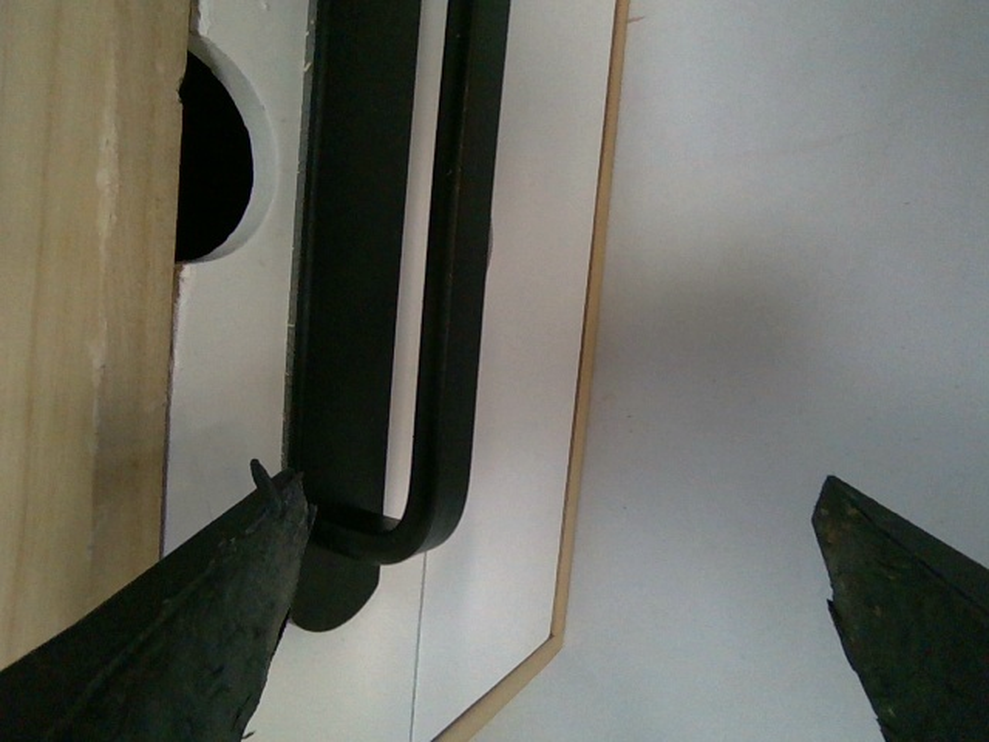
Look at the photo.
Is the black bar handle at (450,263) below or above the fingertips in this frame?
above
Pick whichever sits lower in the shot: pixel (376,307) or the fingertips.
the fingertips
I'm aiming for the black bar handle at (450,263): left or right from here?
left
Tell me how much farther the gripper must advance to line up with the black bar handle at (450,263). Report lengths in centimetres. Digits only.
3.8
